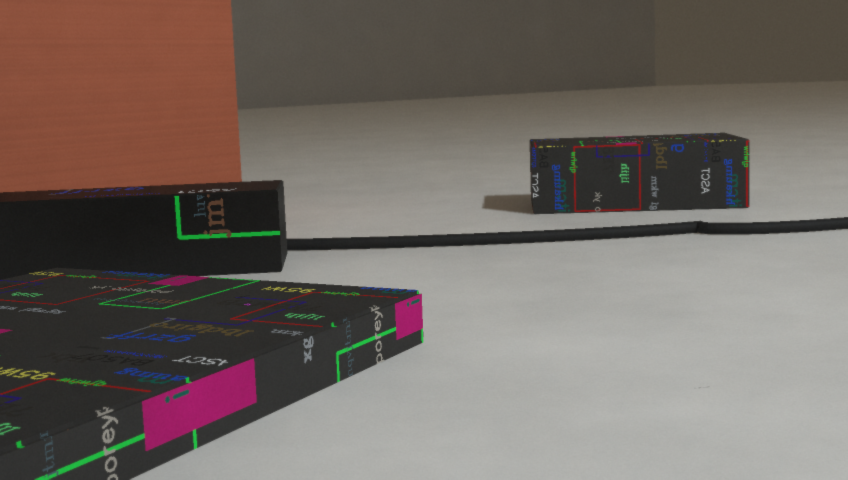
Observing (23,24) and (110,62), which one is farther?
(110,62)

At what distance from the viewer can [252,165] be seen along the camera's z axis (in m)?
1.126

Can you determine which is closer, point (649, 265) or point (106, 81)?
point (649, 265)

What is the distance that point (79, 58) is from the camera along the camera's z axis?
661 millimetres

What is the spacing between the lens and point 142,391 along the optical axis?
9.35 inches

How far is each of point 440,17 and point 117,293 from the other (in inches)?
166.74

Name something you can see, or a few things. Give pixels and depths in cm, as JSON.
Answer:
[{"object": "box", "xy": [639, 173], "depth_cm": 63.6}]

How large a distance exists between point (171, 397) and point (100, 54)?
47.4 cm

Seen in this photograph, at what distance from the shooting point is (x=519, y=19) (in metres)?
4.824

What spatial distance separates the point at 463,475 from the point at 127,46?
523mm

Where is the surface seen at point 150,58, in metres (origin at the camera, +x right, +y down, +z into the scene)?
(-0.169, -0.112, 0.700)

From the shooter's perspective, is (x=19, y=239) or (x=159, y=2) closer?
(x=19, y=239)

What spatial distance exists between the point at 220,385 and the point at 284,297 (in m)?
0.082

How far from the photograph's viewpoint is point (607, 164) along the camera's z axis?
2.088 feet

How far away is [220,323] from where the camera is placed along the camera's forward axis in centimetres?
30.3

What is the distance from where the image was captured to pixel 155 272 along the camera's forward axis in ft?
1.558

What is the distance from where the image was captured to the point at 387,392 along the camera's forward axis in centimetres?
28.9

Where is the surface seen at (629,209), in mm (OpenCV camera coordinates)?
(116, -17, 639)
